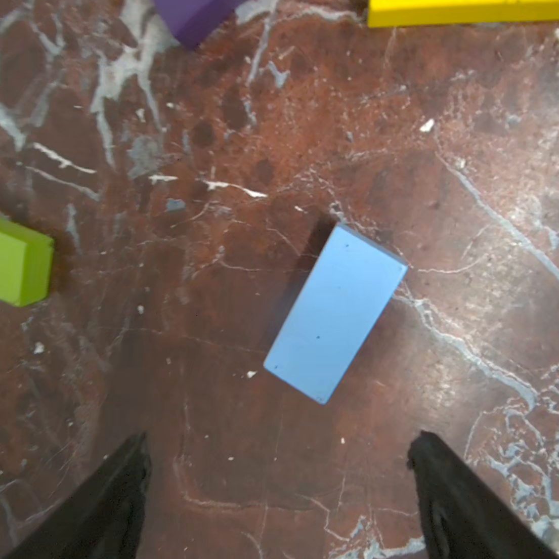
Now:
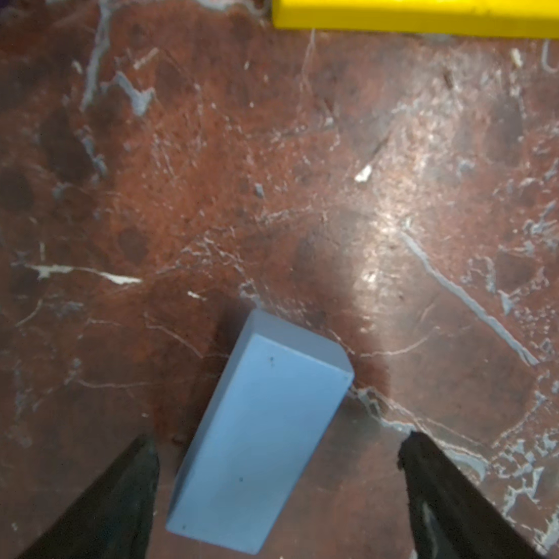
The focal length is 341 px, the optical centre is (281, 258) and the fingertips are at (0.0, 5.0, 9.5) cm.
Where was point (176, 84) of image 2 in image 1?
[303, 67]
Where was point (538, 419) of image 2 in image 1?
out of view
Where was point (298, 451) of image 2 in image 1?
[360, 324]
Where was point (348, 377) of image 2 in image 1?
[400, 269]
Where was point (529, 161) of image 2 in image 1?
out of view
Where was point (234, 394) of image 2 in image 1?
[317, 276]
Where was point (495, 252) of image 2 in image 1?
[541, 193]
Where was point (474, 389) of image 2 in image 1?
[521, 316]
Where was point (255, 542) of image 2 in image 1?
[324, 394]
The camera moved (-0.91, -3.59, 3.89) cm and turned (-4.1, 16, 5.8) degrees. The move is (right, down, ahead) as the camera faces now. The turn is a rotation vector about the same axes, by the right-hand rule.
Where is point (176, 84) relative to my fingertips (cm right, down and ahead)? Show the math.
In image 1: (303, 67)
Lens distortion: small, but non-square pixels can throw off triangulation
Estimated depth ≈ 7.8 cm
Right of the camera ≈ -2.4 cm
Down from the camera ≈ -3.7 cm
Offset = (right, down, depth) - fingertips = (-2.4, -3.7, 7.8) - (0.0, 5.0, 9.5) = (-2.4, -8.7, -1.7) cm
Is that point where the fingertips would close? no
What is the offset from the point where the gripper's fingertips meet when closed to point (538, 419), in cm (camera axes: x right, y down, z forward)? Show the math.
In image 1: out of view, so can't triangulate
Estimated depth ≈ 11.4 cm
Right of the camera ≈ 8.6 cm
Down from the camera ≈ 5.1 cm
Offset = (right, down, depth) - fingertips = (8.6, 5.1, 11.4) - (0.0, 5.0, 9.5) = (8.6, 0.1, 1.9) cm
Is that point where the fingertips would close? no
